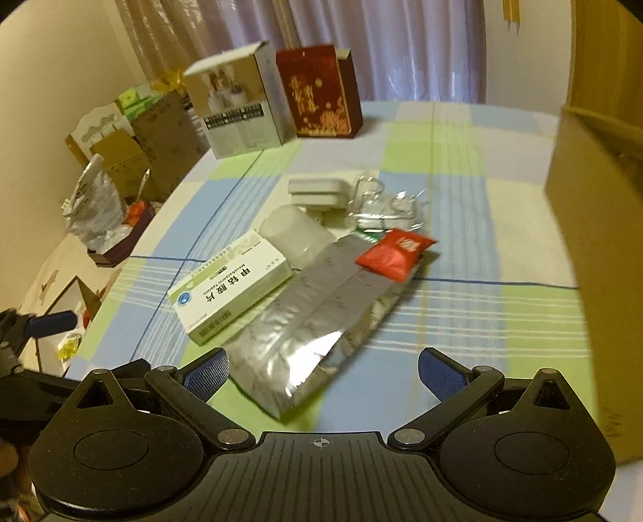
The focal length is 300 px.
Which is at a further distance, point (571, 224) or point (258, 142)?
point (258, 142)

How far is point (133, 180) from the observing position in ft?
3.103

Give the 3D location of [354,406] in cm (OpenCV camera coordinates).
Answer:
(2.5, 9.5, 20.8)

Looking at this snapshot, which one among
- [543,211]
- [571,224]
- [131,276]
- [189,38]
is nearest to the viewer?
[571,224]

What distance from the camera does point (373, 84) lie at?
1196mm

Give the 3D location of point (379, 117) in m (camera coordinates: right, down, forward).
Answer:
(0.107, -0.292, 0.484)

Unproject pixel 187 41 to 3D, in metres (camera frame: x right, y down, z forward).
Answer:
(-0.687, -1.233, 1.083)

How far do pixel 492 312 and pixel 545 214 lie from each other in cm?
16.6

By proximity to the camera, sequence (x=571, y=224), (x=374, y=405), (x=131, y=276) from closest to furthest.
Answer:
(x=374, y=405) < (x=571, y=224) < (x=131, y=276)

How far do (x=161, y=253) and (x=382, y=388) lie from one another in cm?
32.9

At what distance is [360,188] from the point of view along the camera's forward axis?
312 millimetres

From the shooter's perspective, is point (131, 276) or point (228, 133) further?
point (228, 133)

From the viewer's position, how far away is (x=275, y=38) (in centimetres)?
101.5

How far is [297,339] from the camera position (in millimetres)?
211

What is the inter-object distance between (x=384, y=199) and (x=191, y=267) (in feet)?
0.781

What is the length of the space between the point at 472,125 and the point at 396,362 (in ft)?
1.426

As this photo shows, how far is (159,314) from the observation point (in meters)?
0.304

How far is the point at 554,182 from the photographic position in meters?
0.261

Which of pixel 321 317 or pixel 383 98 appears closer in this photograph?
pixel 321 317

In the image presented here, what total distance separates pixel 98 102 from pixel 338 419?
1.856 meters

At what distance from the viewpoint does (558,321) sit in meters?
0.204

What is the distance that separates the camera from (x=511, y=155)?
0.355 metres

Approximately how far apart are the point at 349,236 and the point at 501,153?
29.0cm
